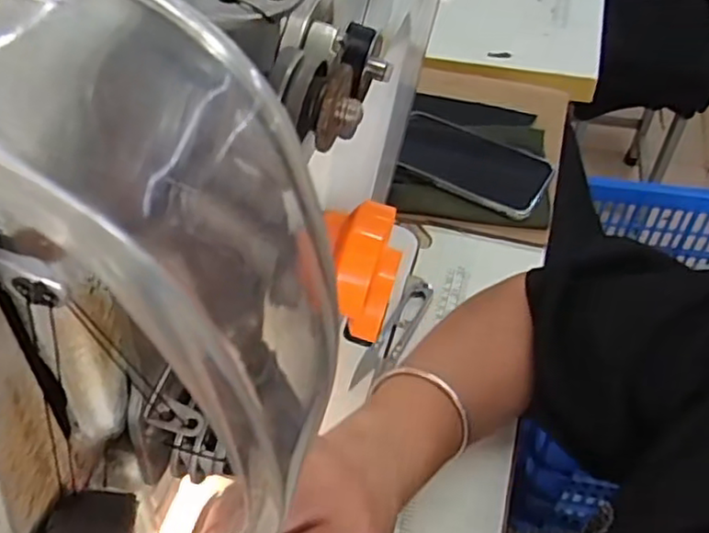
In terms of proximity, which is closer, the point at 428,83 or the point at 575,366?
the point at 575,366

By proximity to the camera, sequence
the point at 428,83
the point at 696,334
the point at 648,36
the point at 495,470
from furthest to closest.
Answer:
1. the point at 648,36
2. the point at 428,83
3. the point at 495,470
4. the point at 696,334

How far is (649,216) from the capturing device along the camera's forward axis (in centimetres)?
95.4

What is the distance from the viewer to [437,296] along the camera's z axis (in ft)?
1.882

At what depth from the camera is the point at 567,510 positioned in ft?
2.783

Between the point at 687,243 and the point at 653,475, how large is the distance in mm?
757

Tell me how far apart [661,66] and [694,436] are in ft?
4.002

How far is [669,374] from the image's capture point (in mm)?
343

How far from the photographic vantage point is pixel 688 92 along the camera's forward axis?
1.346 metres

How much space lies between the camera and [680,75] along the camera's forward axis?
52.25 inches

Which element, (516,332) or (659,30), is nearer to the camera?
(516,332)

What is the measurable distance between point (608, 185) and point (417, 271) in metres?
0.467

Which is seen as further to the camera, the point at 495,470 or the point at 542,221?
the point at 542,221

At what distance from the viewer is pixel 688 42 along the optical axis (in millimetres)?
1336

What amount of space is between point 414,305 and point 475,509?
17.9cm

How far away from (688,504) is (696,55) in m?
1.274

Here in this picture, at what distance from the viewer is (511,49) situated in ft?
2.762

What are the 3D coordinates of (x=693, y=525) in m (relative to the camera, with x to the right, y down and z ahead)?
(0.148, 0.113, 0.287)

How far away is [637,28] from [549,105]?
80.5 centimetres

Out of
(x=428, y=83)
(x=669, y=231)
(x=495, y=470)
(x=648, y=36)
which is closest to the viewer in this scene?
(x=495, y=470)

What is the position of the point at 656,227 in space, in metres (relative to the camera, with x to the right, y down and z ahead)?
(0.441, -0.057, 0.964)

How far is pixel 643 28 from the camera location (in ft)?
4.480

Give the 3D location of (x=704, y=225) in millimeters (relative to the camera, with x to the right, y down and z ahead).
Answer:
(496, -58, 934)
